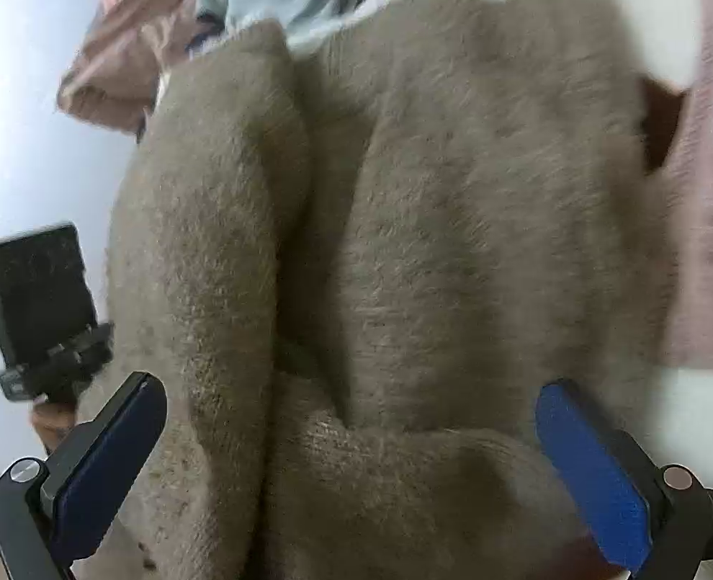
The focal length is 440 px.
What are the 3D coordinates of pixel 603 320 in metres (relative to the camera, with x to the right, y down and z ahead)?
(0.069, 0.010, 0.111)

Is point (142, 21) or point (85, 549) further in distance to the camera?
point (142, 21)

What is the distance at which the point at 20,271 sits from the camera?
0.792 feet

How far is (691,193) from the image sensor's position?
95 millimetres

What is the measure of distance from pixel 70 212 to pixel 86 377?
2328 mm

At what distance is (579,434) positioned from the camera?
0.086 meters

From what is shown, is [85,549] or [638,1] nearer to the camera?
[85,549]

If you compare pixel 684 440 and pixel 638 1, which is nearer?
pixel 684 440

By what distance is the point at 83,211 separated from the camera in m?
2.111

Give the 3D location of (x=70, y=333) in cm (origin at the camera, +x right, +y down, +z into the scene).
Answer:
(-19.9, 3.4, 26.3)

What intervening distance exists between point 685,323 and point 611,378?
0.088 ft

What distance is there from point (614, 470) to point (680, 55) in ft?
0.454

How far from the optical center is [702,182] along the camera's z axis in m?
0.091

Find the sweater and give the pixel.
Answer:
(428, 233)

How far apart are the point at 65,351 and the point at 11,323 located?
44 millimetres

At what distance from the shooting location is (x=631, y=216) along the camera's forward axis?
0.109 metres

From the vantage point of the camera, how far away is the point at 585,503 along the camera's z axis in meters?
0.079

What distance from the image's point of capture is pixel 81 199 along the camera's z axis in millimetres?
2098
